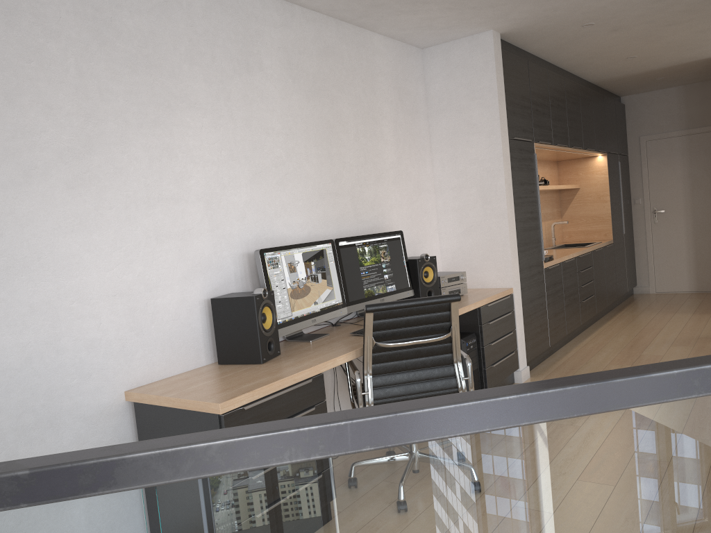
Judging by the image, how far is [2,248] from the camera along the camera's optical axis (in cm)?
226

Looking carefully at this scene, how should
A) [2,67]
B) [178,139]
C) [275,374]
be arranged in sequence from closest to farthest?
[2,67] < [275,374] < [178,139]

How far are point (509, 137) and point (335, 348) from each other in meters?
2.57

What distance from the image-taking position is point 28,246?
7.67 feet

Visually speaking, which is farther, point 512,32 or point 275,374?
point 512,32

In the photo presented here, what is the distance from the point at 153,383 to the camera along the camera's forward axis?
2.74 metres

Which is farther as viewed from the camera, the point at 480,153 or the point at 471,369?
the point at 480,153

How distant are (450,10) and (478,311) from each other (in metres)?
2.03

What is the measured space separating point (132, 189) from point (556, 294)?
4079 millimetres

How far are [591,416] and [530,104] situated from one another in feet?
15.4

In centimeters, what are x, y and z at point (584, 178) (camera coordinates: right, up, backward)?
(282, 108, -757)

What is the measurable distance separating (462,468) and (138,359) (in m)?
2.11

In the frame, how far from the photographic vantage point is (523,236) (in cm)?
497

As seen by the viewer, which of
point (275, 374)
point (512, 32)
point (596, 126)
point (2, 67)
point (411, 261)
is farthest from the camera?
point (596, 126)

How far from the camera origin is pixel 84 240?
2520 millimetres

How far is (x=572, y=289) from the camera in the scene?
6017 millimetres

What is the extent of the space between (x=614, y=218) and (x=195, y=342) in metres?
6.13

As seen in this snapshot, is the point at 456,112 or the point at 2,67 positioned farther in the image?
the point at 456,112

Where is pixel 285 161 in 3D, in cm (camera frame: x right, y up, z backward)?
(-41, 61, -355)

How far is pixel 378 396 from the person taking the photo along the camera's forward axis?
297cm

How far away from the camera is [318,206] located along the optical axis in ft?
12.4

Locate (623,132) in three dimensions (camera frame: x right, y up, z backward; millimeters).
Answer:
(3549, 1772, -8165)

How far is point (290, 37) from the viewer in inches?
143
